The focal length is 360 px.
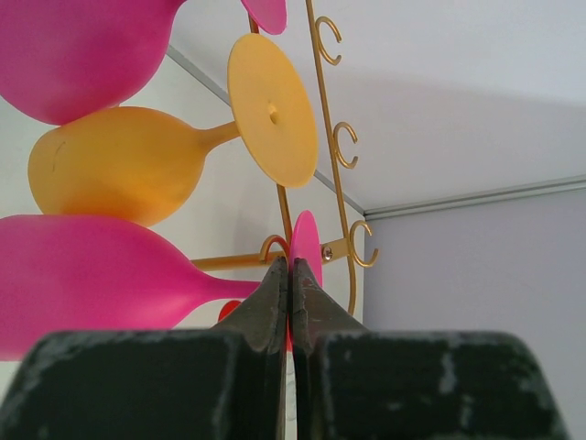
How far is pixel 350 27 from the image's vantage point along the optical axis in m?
0.51

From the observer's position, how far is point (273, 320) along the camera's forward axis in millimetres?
83

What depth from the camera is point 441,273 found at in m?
0.99

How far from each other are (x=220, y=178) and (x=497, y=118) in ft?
1.76

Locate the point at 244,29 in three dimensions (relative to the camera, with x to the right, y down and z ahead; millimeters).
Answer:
(-78, -286, 531)

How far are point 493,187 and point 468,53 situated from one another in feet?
1.65

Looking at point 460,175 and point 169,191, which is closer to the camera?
point 169,191

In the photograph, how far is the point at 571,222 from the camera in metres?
0.85

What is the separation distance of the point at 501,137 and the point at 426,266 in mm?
420

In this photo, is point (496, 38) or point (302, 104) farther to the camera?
point (496, 38)

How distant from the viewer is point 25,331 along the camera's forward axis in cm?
15.5

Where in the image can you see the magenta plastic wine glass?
(92,274)

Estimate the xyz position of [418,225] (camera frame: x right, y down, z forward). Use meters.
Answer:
(0.371, 0.013, 1.071)

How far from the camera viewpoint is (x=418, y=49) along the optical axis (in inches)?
21.28

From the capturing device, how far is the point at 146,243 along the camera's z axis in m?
0.17

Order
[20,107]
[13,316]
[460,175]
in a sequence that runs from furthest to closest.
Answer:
1. [460,175]
2. [20,107]
3. [13,316]

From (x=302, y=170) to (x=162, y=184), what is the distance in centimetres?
7.8

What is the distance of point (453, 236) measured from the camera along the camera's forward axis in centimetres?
100.3
